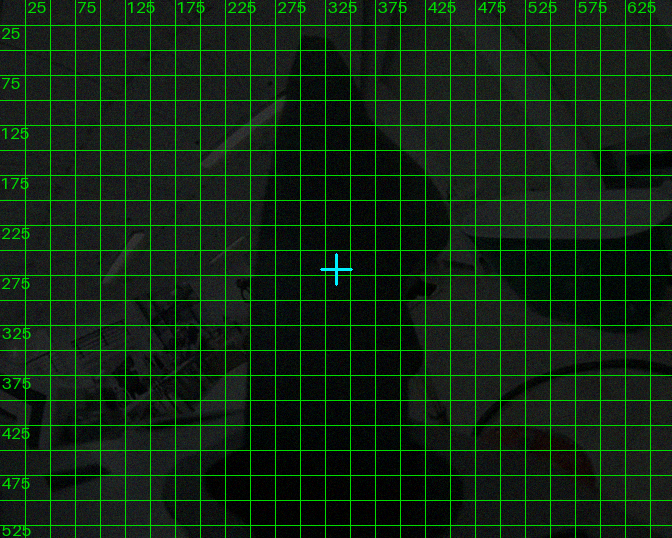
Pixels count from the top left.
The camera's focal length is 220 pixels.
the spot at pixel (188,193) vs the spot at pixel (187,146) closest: the spot at pixel (187,146)
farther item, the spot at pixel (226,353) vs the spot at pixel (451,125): the spot at pixel (226,353)
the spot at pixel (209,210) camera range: 3.53 m
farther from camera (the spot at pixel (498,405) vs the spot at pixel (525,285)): the spot at pixel (525,285)
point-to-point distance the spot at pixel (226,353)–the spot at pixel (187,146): 2.39 m
